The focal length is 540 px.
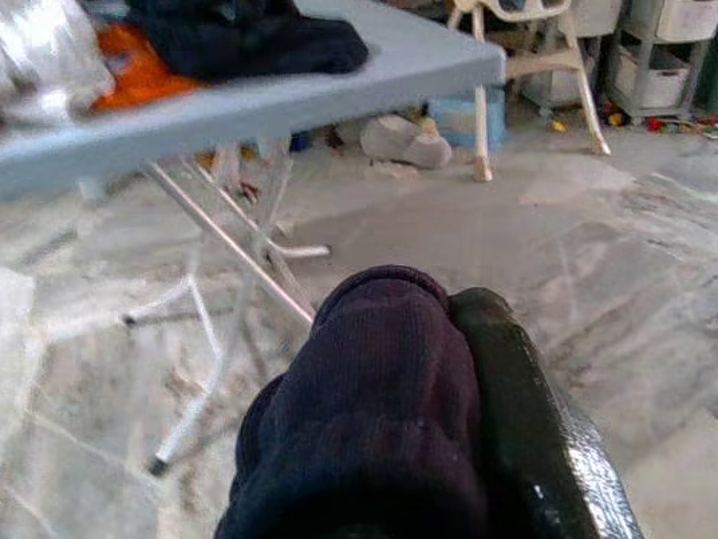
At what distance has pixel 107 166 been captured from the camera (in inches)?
23.90

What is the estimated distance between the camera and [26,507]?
1015 mm

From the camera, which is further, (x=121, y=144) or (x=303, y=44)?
(x=303, y=44)

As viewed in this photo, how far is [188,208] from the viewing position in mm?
867

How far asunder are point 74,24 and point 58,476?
844 millimetres

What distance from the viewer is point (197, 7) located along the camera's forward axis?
0.677m

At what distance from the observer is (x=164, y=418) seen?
115.1cm

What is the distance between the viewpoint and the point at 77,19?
0.643 metres

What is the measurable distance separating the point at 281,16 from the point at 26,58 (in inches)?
12.40

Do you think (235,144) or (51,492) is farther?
(51,492)

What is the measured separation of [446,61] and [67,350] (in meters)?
1.119

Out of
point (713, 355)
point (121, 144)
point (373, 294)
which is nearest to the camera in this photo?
point (373, 294)

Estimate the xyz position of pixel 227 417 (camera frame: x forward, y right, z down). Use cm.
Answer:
(114.6, -27.7, 31.2)

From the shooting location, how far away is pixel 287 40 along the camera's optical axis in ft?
2.387

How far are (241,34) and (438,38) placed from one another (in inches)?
11.70

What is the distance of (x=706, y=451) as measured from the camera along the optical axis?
3.325 ft

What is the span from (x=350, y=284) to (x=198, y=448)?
3.615ft

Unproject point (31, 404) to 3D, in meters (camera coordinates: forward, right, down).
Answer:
(1.202, -0.717, 0.296)

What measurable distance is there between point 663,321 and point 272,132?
1097 mm

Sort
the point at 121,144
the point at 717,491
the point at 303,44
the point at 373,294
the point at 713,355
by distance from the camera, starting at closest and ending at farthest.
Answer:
the point at 373,294 < the point at 121,144 < the point at 303,44 < the point at 717,491 < the point at 713,355

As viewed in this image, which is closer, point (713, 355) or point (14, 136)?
point (14, 136)

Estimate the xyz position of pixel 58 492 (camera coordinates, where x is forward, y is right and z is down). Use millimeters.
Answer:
(1035, -570, 423)

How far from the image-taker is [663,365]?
1187 mm
